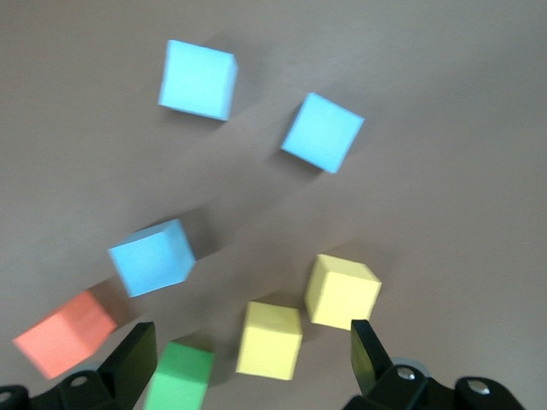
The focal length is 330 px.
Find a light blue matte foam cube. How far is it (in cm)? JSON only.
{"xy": [323, 131], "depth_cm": 32.9}
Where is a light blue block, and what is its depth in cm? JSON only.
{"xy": [155, 260], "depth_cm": 35.1}
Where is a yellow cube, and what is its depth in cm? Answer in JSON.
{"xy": [272, 332], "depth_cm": 37.0}
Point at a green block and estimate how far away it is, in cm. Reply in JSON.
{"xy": [179, 382], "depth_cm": 38.3}
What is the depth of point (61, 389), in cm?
10.0
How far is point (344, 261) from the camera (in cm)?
41.0
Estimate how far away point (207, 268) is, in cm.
41.7
